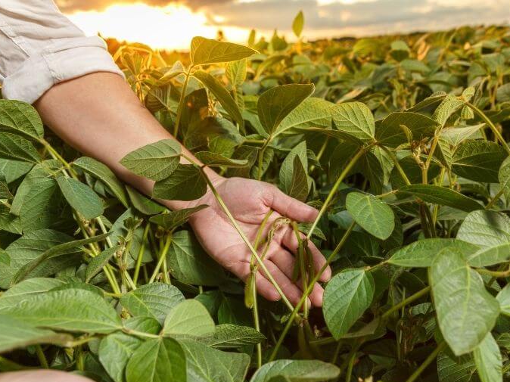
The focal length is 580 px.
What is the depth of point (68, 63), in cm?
70.7
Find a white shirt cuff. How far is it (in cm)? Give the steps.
Pixel: (59, 67)
Edge pixels: (1, 91), (106, 49)
Size in the image = √((106 − 1)² + (91 − 49)²) = 113 px
Physical size ≈ 13.8 cm
Depth = focal length × physical size ÷ size in the image = 580 × 13.8 ÷ 113 = 70.8 cm
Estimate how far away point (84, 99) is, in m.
0.70
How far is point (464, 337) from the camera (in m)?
0.37
